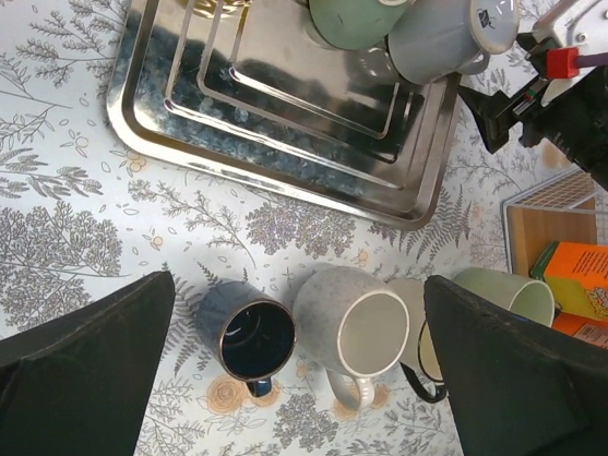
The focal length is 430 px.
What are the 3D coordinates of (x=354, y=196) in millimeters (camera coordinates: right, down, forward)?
(51, -32, 440)

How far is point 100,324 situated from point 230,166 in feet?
0.914

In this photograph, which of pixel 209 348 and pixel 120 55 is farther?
pixel 209 348

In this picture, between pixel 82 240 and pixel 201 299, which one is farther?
pixel 201 299

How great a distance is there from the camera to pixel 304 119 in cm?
40.4

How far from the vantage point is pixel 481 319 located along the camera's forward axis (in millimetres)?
102

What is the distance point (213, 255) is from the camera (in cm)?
37.8

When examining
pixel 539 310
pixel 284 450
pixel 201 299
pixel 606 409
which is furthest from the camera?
pixel 539 310

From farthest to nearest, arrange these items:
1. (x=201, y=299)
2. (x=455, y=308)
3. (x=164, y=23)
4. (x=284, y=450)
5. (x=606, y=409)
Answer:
(x=284, y=450) → (x=201, y=299) → (x=164, y=23) → (x=455, y=308) → (x=606, y=409)

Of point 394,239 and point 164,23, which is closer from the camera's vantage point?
point 164,23

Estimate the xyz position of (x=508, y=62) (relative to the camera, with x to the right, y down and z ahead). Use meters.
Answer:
(0.254, -0.206, 0.531)

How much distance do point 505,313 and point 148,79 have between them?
0.317 meters

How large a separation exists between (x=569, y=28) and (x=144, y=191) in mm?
325

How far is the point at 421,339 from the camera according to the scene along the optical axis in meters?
0.394

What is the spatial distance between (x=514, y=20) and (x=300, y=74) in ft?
0.659

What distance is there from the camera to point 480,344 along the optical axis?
0.102m

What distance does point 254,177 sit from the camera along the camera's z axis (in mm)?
377

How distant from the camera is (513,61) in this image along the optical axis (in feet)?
1.756

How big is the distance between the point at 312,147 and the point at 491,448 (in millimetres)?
341

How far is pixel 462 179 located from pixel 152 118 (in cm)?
35.9

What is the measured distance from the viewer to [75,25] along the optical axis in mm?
307

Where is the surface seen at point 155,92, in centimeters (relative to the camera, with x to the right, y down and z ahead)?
(-11.7, -10.7, 33.7)

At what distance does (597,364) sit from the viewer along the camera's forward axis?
0.234ft
